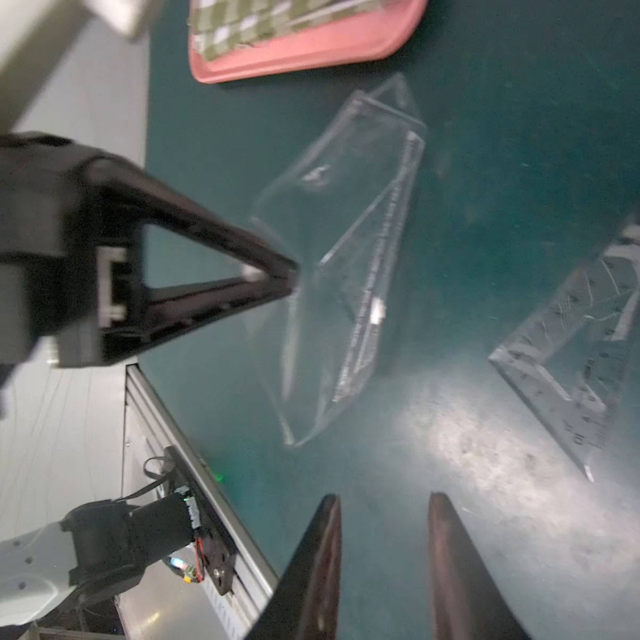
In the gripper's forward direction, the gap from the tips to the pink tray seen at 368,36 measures 22.5cm.
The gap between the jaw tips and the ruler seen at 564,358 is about 12.4cm.
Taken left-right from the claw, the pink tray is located 0.6cm left.
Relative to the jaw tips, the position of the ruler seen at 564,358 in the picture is higher.
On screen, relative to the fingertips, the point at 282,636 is lower.
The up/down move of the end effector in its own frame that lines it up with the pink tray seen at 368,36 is 13.5cm up.
